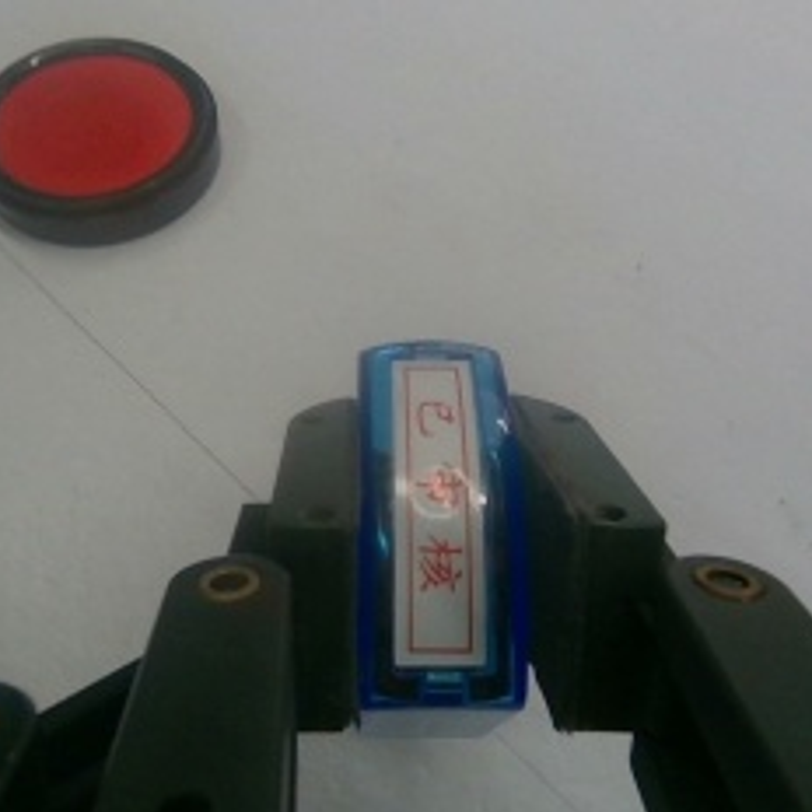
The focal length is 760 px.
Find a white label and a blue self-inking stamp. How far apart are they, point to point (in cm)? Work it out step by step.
White label: pixel (439, 463), depth ≈ 8.9 cm
Blue self-inking stamp: pixel (442, 572), depth ≈ 8.5 cm
Gap in the image plane ≈ 1.2 cm
Depth gap = 8.9 − 8.5 = 0.4 cm
Straight-line distance = √(gap in the image plane² + depth gap²) = √(1.2² + 0.4²) = 1.3 cm
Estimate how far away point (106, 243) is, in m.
0.204
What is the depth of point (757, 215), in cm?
21.6
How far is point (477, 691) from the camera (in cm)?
8.5
